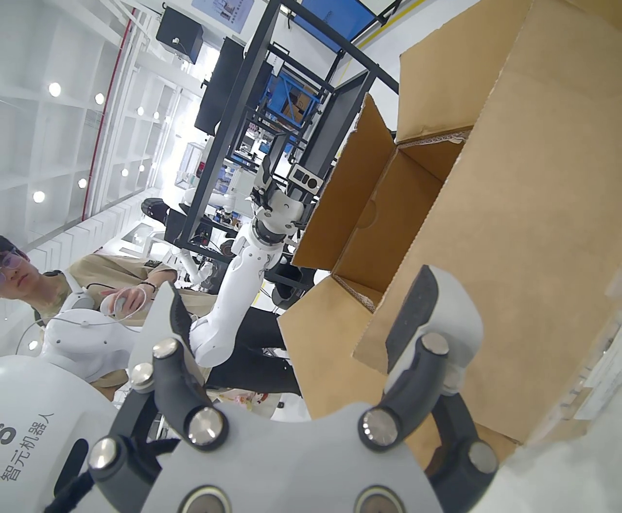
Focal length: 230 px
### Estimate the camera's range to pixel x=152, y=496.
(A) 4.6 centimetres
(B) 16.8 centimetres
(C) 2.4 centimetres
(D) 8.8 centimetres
A

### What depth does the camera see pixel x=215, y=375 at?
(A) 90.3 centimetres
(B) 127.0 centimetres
A

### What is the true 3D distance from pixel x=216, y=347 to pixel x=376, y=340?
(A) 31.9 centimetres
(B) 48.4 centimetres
B

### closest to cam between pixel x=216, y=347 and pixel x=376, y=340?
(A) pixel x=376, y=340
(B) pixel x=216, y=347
A

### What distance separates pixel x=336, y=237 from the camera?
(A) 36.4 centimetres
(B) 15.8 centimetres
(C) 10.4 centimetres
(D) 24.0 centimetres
A

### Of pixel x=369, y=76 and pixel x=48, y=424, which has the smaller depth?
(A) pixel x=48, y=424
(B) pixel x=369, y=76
A

